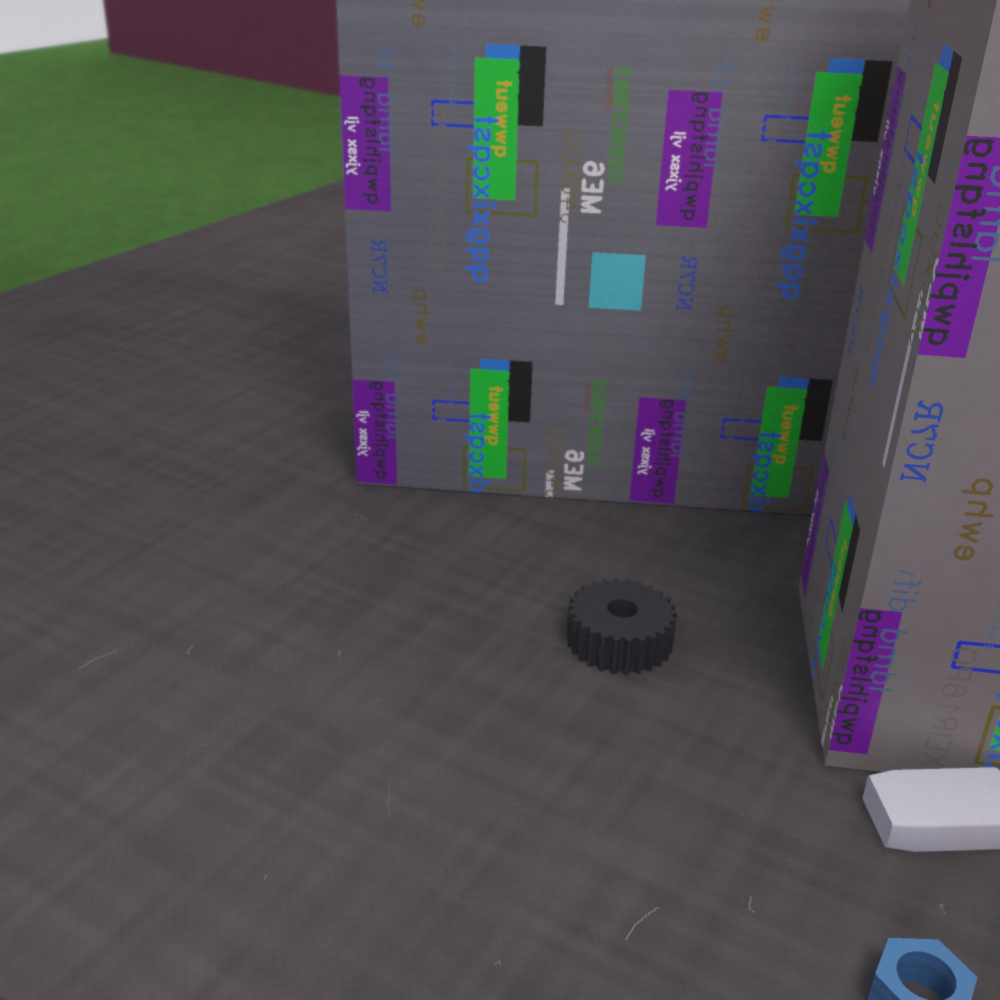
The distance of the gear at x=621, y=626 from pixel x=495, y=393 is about 9.5 cm.
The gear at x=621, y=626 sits 29.2 cm from the camera.
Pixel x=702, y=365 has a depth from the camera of 34.2 cm.
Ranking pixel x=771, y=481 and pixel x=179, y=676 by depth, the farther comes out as pixel x=771, y=481.
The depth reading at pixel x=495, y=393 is 35.3 cm.
